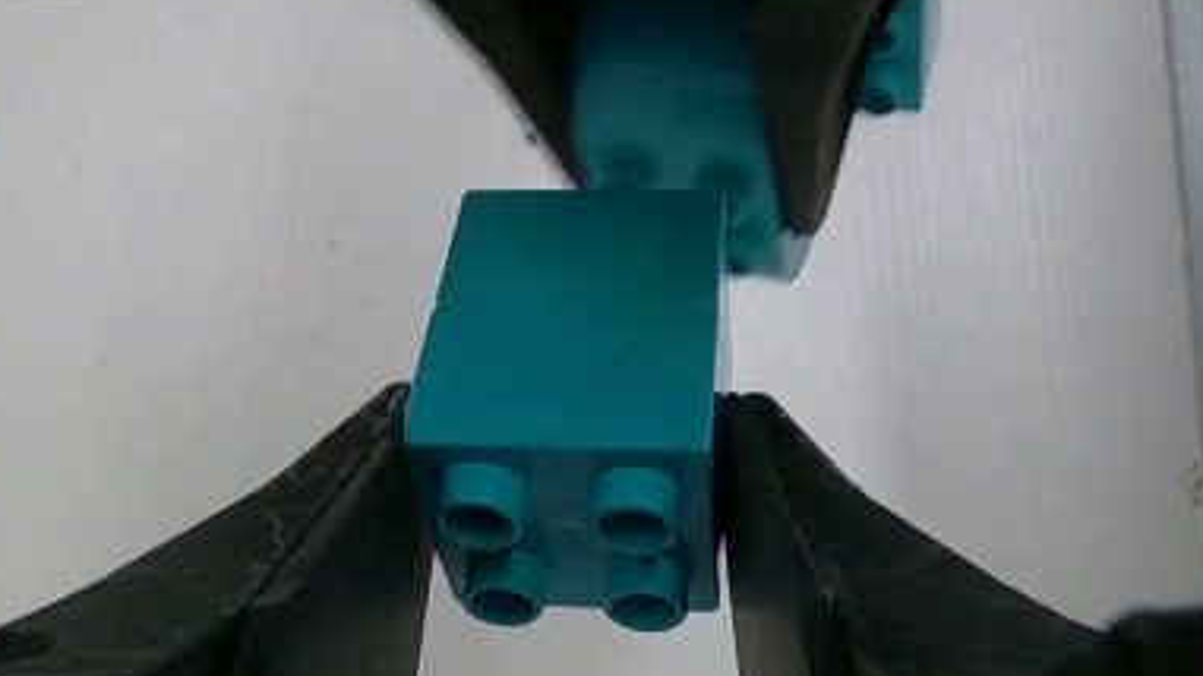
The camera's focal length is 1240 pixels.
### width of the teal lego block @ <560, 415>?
~3.1 centimetres.

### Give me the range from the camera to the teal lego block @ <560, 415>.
~12.6 centimetres.

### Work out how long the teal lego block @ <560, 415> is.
~4.8 centimetres.

